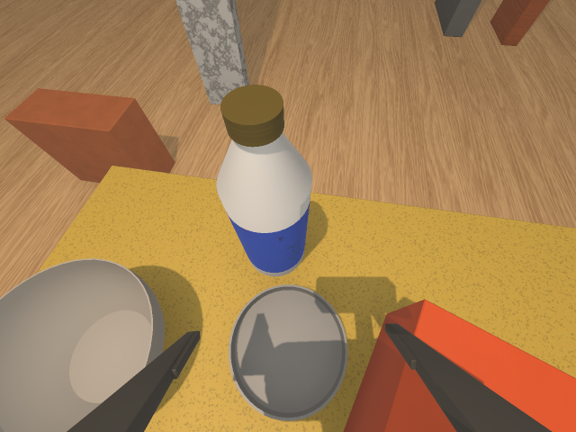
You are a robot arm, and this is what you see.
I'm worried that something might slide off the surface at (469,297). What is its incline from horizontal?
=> approximately 0 deg
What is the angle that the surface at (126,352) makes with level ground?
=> approximately 0 deg
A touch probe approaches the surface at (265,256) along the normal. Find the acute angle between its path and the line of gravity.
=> approximately 90 deg
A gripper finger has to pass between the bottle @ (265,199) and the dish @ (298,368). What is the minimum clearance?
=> approximately 0.013m
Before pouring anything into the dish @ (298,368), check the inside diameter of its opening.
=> approximately 0.102m
